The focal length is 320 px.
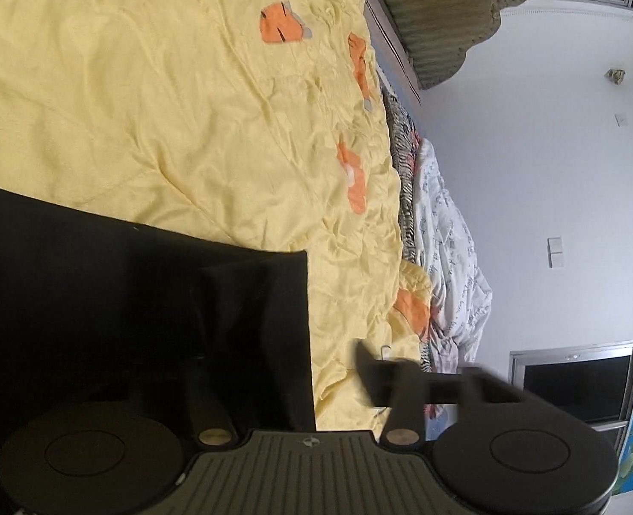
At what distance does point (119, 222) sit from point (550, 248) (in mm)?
1962

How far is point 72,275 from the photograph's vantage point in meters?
0.088

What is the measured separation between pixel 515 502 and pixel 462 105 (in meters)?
2.105

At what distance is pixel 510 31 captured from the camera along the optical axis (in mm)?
1118

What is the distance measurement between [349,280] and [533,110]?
196.1 centimetres

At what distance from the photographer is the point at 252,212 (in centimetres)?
18.4

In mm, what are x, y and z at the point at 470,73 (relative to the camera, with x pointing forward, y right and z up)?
(1618, 981, 1181)

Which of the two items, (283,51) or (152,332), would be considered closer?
(152,332)

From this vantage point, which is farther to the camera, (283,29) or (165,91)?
(283,29)

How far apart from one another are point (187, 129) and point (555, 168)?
2.008 metres

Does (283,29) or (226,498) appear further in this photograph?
(283,29)

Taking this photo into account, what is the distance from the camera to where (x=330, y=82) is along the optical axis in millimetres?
309

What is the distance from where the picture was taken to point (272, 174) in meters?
0.203

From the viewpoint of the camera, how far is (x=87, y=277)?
0.094 metres

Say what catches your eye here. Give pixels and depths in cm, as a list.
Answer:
- black pants [100,290]: 9.8 cm
- yellow bedspread [164,111]: 12.8 cm

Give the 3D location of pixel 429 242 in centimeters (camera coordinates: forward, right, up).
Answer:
(74.5, 27.4, 3.7)

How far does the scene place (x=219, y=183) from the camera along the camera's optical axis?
0.161 m

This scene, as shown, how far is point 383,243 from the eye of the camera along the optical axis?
450 mm
